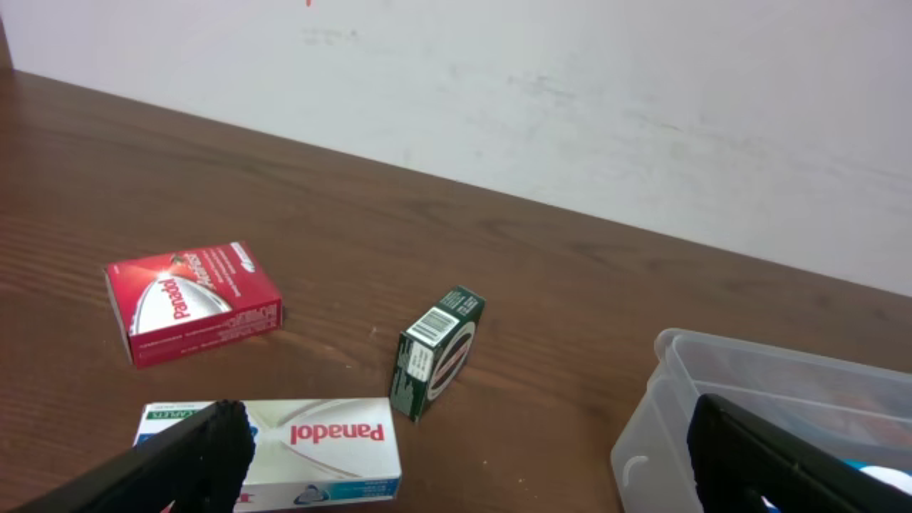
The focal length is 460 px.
sideways move to the white box at <328, 453>: left: 0.064 meters
Gripper-view vertical move to the white box at <328, 453>: down
the container at <834, 399> depth along approach from the gripper tips: 0.146 meters
the red box at <194, 297> lateral offset from the jaws: left: 0.166 meters
fingertip distance (the small green box at <435, 342>): 0.165 meters
